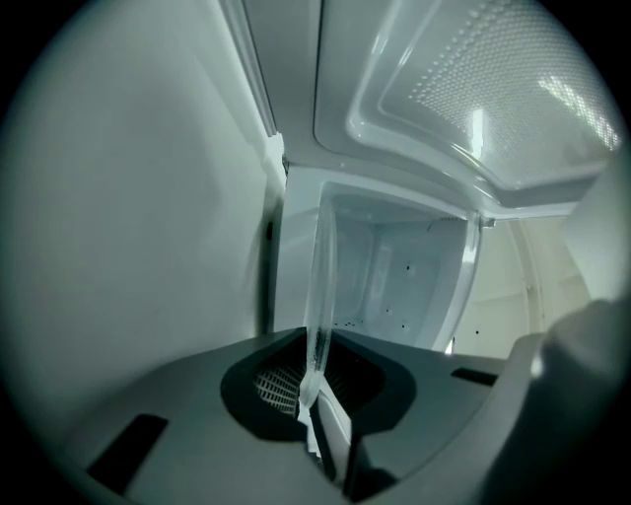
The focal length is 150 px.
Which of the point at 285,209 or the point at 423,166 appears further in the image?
the point at 285,209

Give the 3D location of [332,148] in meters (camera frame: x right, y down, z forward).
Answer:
(0.011, -0.063, 0.078)

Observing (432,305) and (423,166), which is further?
(432,305)

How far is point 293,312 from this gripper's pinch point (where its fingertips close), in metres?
0.032

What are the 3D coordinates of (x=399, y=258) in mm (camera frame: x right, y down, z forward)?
(178, 9, 287)

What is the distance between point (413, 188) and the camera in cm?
11.0

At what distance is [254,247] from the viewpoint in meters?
0.123

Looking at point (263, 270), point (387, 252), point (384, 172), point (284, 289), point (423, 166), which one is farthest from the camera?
point (387, 252)

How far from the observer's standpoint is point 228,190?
0.071m

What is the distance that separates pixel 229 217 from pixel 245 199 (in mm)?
23

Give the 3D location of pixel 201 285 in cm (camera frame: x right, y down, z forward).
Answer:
(-5.3, 1.5, 6.0)

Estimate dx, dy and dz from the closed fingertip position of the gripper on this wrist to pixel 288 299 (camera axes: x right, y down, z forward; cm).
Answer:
(-3.1, -1.4, 1.6)

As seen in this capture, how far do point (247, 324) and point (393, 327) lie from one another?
279 millimetres

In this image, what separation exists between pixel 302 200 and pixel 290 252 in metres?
0.043

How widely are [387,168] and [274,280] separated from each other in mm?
126

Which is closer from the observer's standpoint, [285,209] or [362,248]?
[285,209]

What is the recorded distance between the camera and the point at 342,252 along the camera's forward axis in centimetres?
38.6

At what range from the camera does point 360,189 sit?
0.394 ft

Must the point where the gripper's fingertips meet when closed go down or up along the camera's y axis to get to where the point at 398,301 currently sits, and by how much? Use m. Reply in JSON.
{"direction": "down", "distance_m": 0.042}

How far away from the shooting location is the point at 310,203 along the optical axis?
0.115m

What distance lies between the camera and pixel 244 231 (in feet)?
0.327

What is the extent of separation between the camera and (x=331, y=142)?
0.072 metres

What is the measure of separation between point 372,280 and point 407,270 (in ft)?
0.416

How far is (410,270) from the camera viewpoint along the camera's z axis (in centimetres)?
24.8

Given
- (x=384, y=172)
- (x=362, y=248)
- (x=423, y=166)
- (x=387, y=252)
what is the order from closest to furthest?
1. (x=423, y=166)
2. (x=384, y=172)
3. (x=387, y=252)
4. (x=362, y=248)

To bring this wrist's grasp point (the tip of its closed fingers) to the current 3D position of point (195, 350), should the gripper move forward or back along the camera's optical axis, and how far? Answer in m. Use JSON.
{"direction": "back", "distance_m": 0.056}

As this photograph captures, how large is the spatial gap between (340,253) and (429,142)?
1.085 feet
